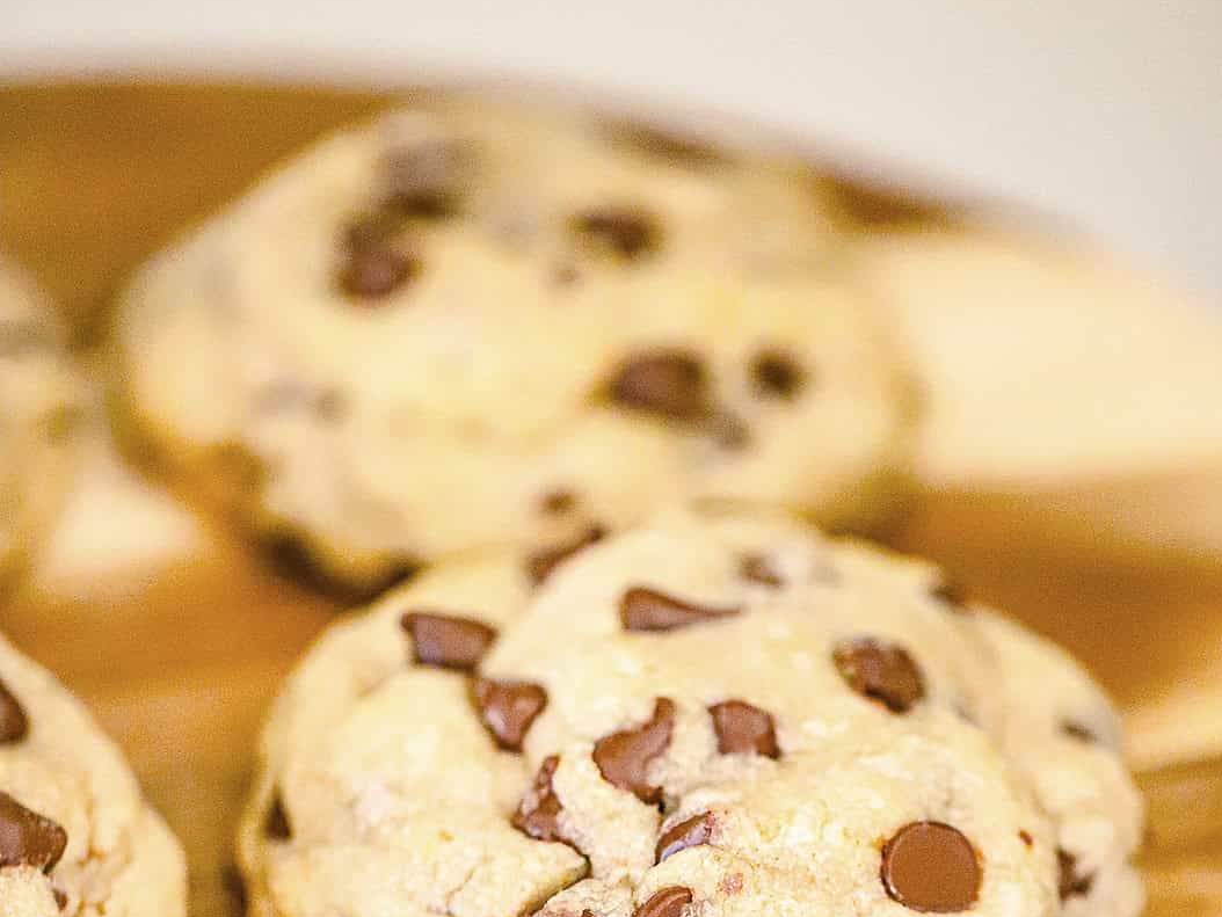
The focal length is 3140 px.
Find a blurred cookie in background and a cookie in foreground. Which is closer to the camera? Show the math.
Blurred cookie in background: at (514, 342), depth ≈ 34.3 cm
Cookie in foreground: at (697, 843), depth ≈ 27.9 cm
Compare the depths: 27.9 < 34.3
Closer: cookie in foreground
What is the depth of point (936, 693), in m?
0.30
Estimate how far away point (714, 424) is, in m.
0.35
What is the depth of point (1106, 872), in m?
0.30
